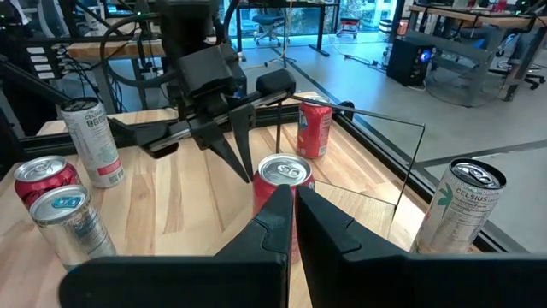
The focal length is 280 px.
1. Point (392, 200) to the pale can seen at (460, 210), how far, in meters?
0.19
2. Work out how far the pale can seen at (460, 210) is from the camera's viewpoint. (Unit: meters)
0.30
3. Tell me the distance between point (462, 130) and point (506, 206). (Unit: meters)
1.02
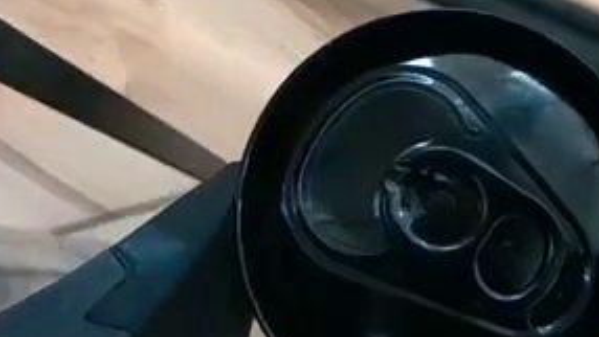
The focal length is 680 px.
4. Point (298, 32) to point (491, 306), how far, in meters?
0.21
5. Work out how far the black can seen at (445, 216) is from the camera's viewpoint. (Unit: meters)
0.09
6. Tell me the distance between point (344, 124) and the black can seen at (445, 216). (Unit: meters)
0.02
